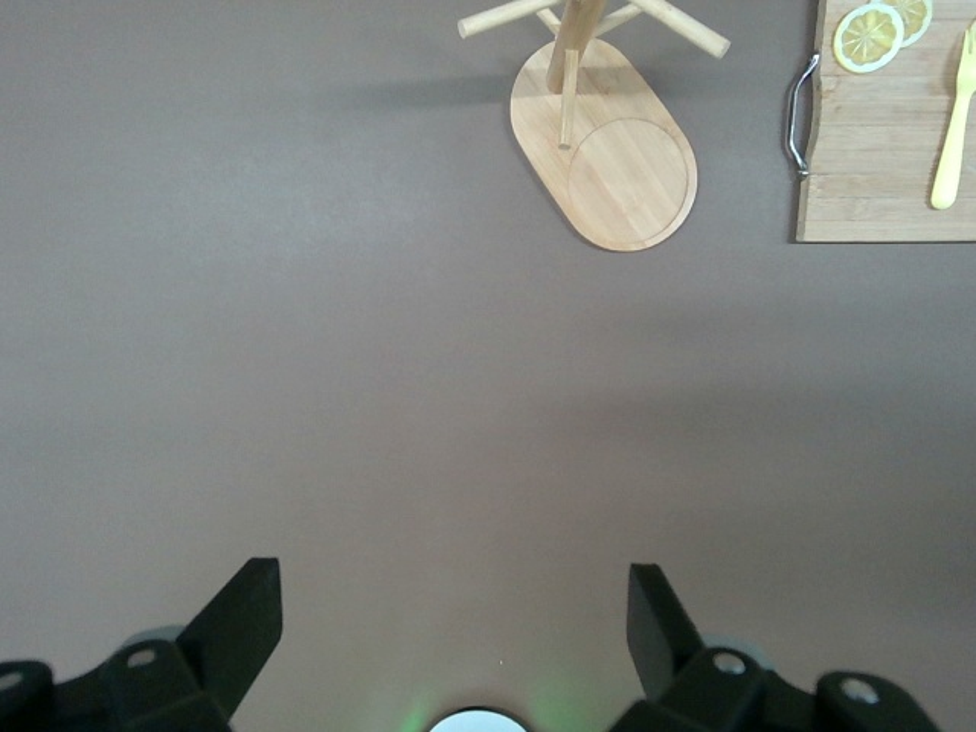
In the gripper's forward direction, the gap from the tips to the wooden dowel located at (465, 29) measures 0.191 metres.
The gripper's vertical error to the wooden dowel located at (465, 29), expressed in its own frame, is 0.241 metres up.
